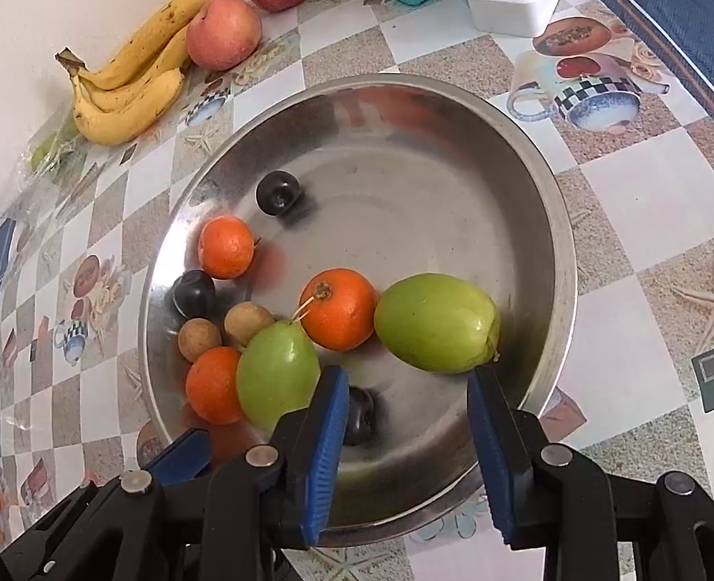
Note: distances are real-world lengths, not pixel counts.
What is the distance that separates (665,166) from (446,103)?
0.116 meters

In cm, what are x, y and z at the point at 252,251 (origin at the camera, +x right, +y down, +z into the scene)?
(-6.1, -2.2, 23.8)

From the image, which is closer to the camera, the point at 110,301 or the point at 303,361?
the point at 303,361

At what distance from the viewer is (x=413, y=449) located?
6.87 inches

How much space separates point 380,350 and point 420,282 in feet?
0.159

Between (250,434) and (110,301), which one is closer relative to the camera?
(250,434)

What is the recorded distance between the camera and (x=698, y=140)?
0.152 m

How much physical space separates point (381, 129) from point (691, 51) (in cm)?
20.6

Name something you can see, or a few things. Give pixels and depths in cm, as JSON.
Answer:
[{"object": "dark plum", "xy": [362, 416], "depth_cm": 17.8}]

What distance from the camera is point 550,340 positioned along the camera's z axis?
13.4 centimetres

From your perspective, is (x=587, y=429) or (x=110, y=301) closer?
(x=587, y=429)

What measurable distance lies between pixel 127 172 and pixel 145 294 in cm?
19.5

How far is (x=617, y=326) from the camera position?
0.152 meters

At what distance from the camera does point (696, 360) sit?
0.429 ft

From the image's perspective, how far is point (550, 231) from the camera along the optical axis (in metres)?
0.145

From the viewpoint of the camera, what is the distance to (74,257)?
1.218 feet

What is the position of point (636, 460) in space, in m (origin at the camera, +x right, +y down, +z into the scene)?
(0.110, 0.071, 0.132)

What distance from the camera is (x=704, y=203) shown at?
145 millimetres
